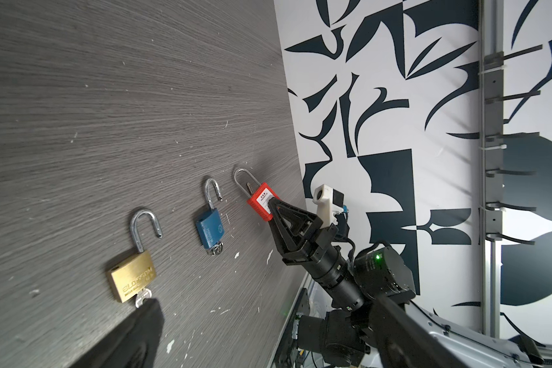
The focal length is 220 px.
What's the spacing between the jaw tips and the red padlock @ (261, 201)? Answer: 25.0 cm
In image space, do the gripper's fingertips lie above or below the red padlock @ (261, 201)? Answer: below
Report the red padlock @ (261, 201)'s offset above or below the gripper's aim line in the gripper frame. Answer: down: 8.4 cm
